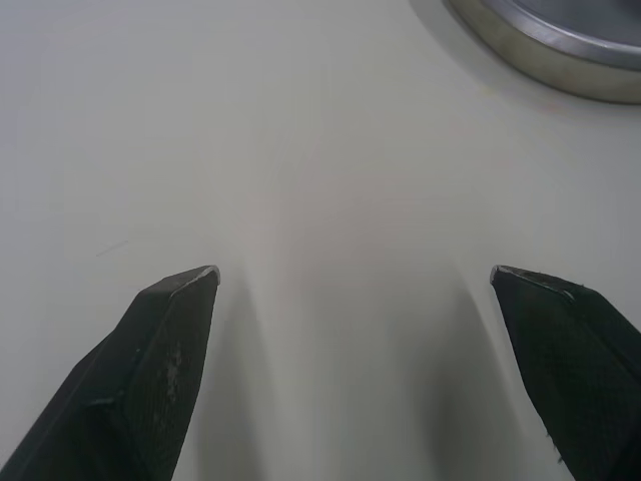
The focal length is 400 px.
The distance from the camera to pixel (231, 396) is 10.4 cm.
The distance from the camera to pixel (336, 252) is 11.9 cm.
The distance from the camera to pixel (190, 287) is 8.2 cm.
